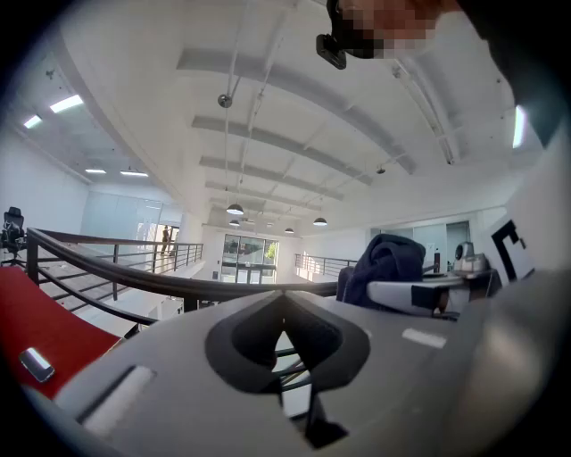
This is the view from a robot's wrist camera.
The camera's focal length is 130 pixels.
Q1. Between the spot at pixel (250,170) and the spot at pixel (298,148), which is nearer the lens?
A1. the spot at pixel (298,148)

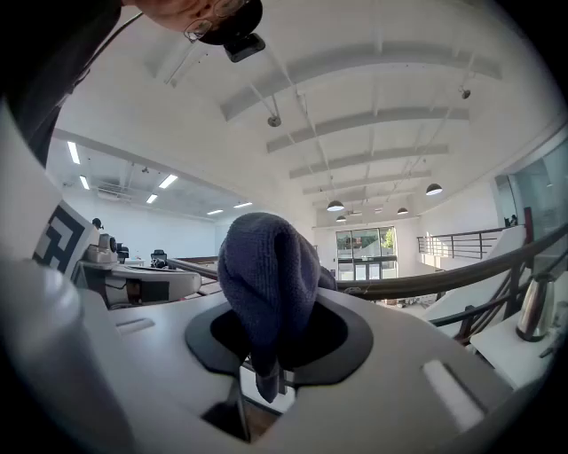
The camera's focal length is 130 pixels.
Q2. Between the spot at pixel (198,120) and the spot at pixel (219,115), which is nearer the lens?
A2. the spot at pixel (198,120)

